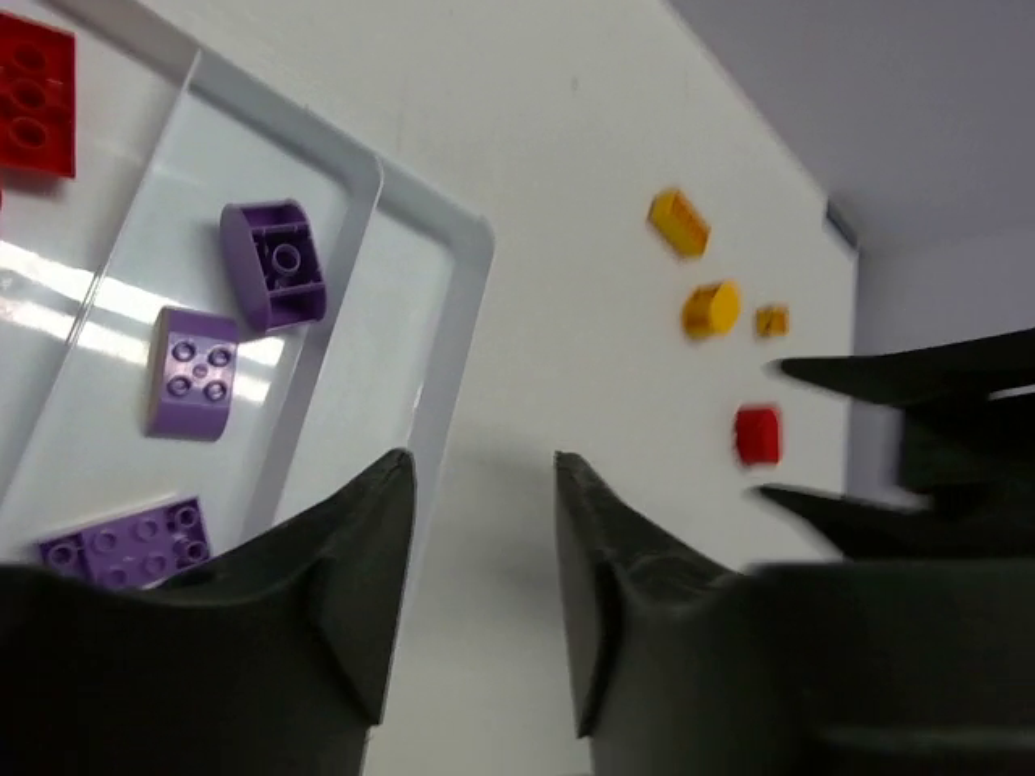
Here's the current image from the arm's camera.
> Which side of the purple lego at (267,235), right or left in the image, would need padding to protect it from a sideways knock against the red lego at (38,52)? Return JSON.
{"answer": "left"}
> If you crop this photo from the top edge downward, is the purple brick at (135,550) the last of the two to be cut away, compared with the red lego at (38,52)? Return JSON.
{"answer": "yes"}
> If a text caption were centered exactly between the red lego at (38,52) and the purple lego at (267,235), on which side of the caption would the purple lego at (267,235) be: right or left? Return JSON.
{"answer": "right"}
